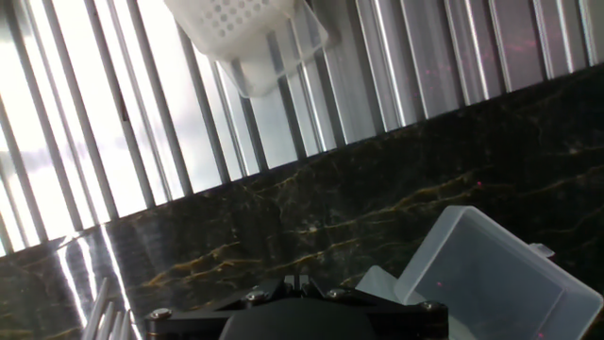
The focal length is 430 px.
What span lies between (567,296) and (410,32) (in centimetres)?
25.7

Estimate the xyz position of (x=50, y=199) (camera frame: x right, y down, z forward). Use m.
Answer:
(-0.258, 0.034, 0.435)

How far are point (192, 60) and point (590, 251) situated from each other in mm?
427

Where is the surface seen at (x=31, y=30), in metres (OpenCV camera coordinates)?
(-0.266, -0.132, 0.416)

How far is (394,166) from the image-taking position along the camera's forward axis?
414 mm

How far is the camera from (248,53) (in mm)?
406

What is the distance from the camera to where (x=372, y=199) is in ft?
1.375

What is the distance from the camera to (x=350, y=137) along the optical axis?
0.413 m

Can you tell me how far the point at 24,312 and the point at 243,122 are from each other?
0.308 m

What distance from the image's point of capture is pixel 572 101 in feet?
1.308

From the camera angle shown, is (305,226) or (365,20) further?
(305,226)

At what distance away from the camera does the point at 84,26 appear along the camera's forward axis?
1.355 ft

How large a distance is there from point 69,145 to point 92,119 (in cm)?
3.7

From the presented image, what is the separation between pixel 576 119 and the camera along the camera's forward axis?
40.1 cm

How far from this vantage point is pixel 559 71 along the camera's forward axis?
39.7 cm

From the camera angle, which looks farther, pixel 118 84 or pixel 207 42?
pixel 118 84

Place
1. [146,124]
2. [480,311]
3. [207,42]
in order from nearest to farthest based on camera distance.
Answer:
[207,42]
[480,311]
[146,124]

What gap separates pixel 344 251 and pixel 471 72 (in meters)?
0.210

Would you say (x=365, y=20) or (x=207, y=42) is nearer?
(x=207, y=42)

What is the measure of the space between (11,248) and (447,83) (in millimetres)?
469

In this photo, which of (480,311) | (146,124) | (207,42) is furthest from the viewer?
(146,124)

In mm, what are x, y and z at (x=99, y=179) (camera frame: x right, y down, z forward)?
(-206, 14, 430)

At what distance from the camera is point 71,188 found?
43.2 cm
